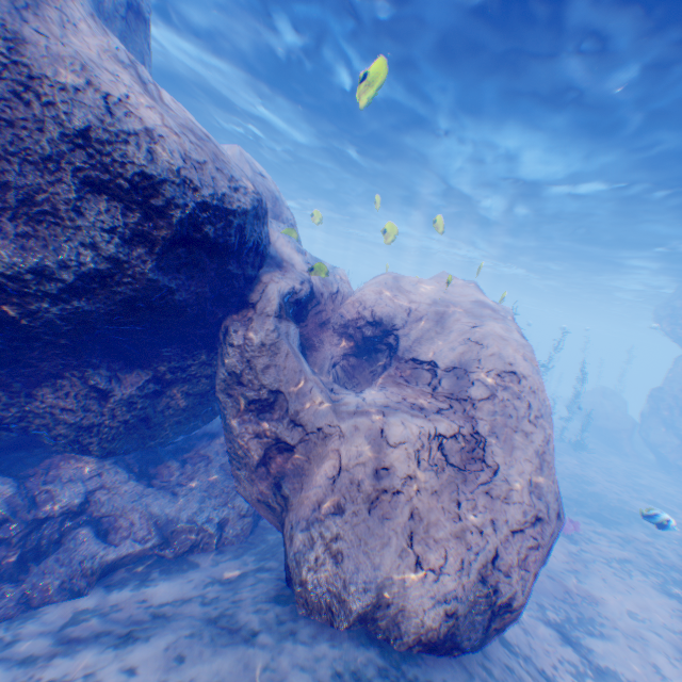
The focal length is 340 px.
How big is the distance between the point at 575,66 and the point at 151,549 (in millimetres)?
14337

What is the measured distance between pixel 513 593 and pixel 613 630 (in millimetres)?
5881

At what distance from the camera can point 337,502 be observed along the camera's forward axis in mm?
4879

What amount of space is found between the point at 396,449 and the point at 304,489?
5.10 ft

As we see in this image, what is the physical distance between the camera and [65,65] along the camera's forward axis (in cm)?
336

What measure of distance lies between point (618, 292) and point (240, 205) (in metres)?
39.8

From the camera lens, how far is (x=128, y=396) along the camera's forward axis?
543 centimetres

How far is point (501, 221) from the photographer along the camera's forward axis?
21406 millimetres

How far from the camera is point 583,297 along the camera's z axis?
1593 inches

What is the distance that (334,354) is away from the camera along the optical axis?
7348 millimetres

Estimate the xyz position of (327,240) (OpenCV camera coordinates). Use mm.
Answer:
(-1901, -14369, 48656)

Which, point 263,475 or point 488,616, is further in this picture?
point 263,475

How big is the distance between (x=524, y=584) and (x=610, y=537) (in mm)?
10846

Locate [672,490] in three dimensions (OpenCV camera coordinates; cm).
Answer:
(1843, 831, 1894)

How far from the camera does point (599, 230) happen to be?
18.8m

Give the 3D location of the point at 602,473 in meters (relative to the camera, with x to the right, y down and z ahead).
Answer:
(14.43, 7.32, 18.81)

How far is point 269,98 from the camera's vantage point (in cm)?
1406

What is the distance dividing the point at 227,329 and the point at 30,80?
358 cm

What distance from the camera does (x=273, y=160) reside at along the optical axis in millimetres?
21375

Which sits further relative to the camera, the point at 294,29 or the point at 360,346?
the point at 294,29

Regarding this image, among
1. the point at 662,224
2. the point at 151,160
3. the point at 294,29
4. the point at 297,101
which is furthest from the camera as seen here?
the point at 662,224

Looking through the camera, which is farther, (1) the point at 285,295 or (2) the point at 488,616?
(1) the point at 285,295

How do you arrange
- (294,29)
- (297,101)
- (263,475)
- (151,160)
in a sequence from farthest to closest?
(297,101), (294,29), (263,475), (151,160)
